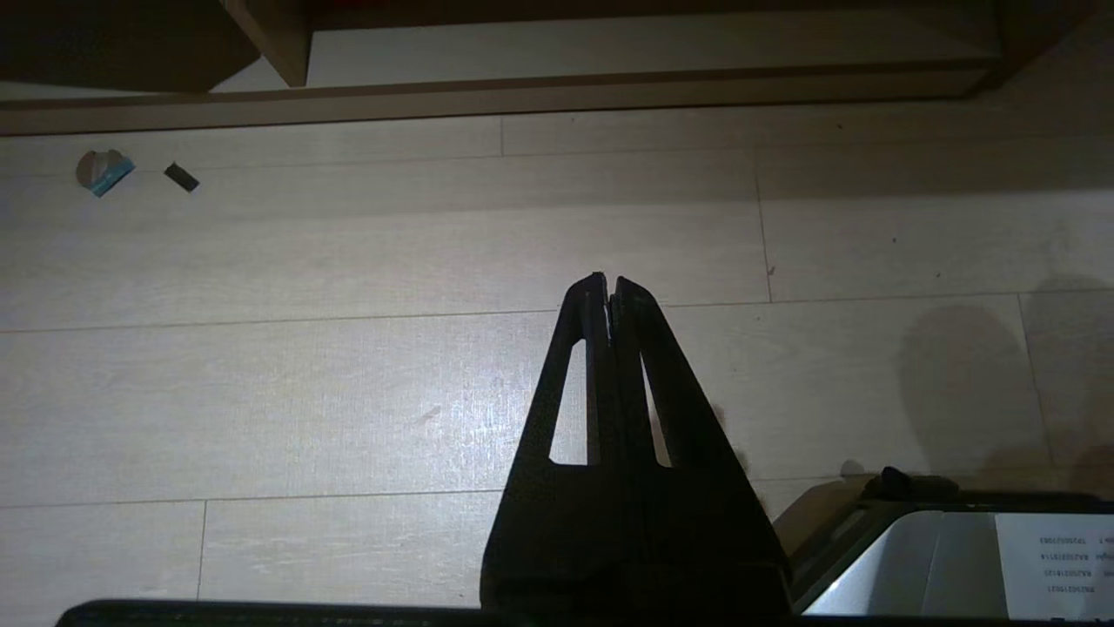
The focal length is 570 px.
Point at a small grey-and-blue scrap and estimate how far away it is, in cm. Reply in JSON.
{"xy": [108, 175], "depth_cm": 69.2}
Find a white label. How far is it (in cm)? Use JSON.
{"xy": [1056, 552], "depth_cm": 36.2}
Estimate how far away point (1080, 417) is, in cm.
62.0
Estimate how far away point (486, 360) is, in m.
0.640
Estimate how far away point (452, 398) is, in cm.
63.1
